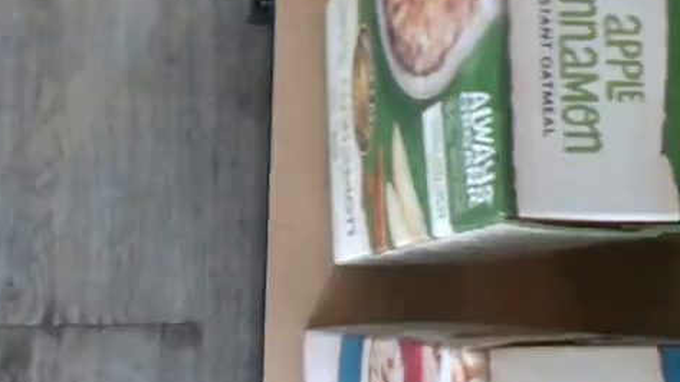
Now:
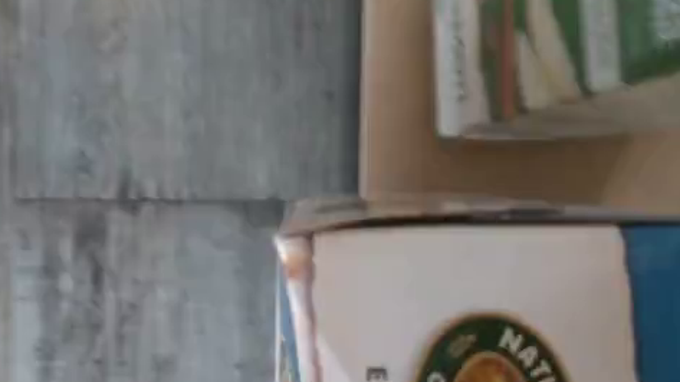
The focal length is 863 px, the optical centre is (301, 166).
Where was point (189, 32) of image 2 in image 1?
[116, 171]
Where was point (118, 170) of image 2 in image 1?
[44, 297]
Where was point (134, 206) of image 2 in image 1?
[58, 331]
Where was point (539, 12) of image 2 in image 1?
[401, 171]
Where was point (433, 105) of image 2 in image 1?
[331, 239]
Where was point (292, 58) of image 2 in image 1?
[210, 194]
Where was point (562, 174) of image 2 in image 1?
[442, 300]
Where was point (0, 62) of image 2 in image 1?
out of view
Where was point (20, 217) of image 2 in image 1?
out of view
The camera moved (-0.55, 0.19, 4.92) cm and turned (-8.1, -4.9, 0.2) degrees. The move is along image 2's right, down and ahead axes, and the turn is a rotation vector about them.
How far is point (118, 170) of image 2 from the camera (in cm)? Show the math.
Same point in image 1: (44, 297)
Lens distortion: small
Without the rotation = (44, 297) rotated by (8.1, 4.9, -0.2) degrees = (125, 173)
Disparity in x = 125 − 118 = 7 px, too small to triangulate
Estimated depth ≈ 42.3 cm
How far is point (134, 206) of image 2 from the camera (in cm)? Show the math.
Same point in image 1: (58, 331)
Lens distortion: small
Without the rotation = (58, 331) rotated by (8.1, 4.9, -0.2) degrees = (140, 206)
Disparity in x = 140 − 134 = 6 px, too small to triangulate
Estimated depth ≈ 42.3 cm
